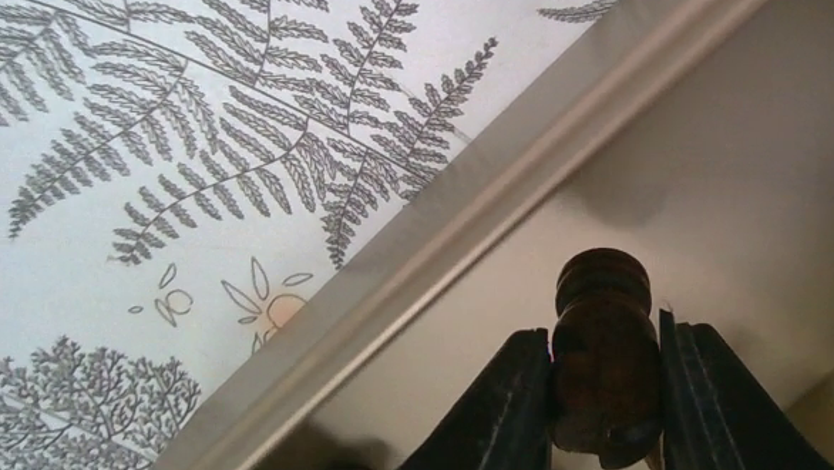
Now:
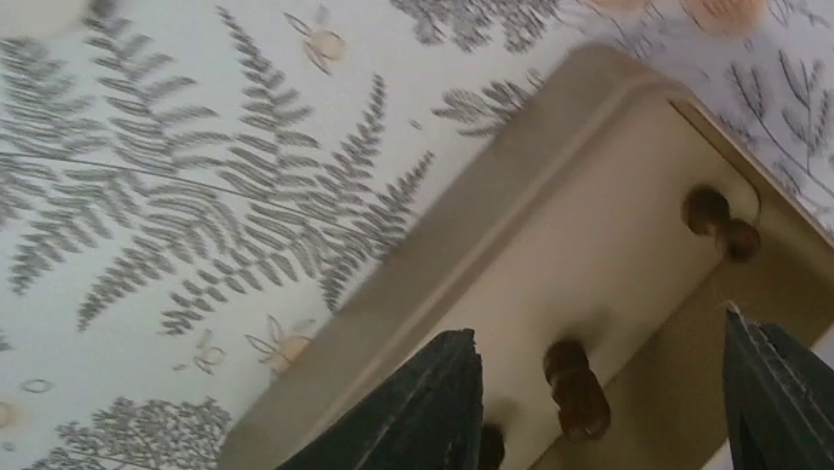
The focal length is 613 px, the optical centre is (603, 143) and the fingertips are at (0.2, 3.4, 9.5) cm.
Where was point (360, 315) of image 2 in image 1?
[370, 272]
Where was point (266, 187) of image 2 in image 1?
[252, 64]
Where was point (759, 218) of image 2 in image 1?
out of view
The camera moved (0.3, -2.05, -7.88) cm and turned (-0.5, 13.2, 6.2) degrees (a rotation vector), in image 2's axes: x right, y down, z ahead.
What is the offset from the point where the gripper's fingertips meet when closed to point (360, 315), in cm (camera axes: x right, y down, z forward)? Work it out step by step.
Same point in image 1: (370, 272)
Lens distortion: small
Corrected for the turn = (370, 272) rotated by (0.5, -13.2, -6.2) degrees = (208, 318)
Shift in x = 208 − 360 = -152 px
Pixels from centre = 208 − 603 = -395 px
Depth = (focal length × move right − pixels from centre × move ahead) / shift = (613 × 0.3 − (-395) × (-7.88)) / (-152) = (183.9 − 3112.6) / (-152) = -2928.7 / (-152) = 19.3 cm
Right of the camera = (x − centre x) × depth / focal length = (360 − 603) × 19.3 / 613 = -7.7 cm
Down from the camera = (y − centre y) × depth / focal length = (315 − 143) × 19.3 / 613 = 5.4 cm
Offset = (right, down, depth) − fingertips = (-7.7, 5.4, 19.3) − (0.2, 3.4, 9.5) = (-7.9, 2.0, 9.8) cm
Between the fingers? no
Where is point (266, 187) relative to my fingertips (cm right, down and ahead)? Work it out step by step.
Same point in image 1: (252, 64)
Lens distortion: small
Corrected for the turn = (252, 64) rotated by (0.5, -13.2, -6.2) degrees = (22, 97)
Shift in x = 22 − 266 = -244 px
Pixels from centre = 22 − 603 = -581 px
Depth = (focal length × move right − pixels from centre × move ahead) / shift = (613 × 0.3 − (-581) × (-7.88)) / (-244) = (183.9 − 4578.28) / (-244) = -4394.38 / (-244) = 18.0 cm
Right of the camera = (x − centre x) × depth / focal length = (266 − 603) × 18.0 / 613 = -9.9 cm
Down from the camera = (y − centre y) × depth / focal length = (187 − 143) × 18.0 / 613 = 1.3 cm
Offset = (right, down, depth) − fingertips = (-9.9, 1.3, 18.0) − (0.2, 3.4, 9.5) = (-10.1, -2.1, 8.5) cm
Between the fingers? no
